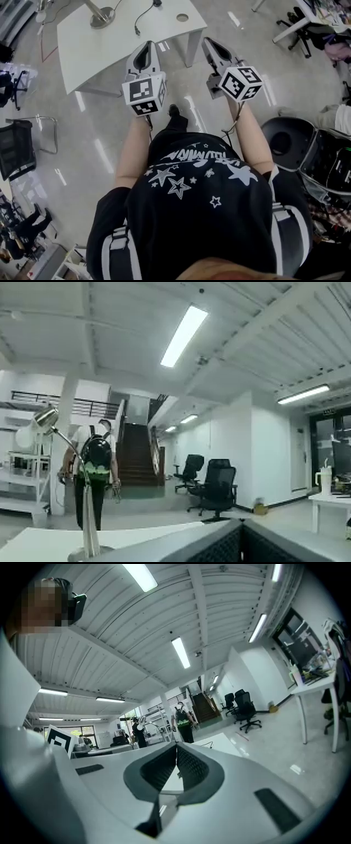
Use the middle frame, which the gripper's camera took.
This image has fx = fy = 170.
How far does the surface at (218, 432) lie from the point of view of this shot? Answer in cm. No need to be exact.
453 centimeters.

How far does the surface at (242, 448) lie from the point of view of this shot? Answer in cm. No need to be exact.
348 centimeters.

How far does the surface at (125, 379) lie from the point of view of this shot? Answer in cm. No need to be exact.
370 centimeters.

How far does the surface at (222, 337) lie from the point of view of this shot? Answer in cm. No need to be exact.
231 centimeters.

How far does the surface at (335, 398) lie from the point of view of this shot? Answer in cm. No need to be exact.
312 centimeters.

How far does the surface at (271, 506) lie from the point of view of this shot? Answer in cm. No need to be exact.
302 centimeters.

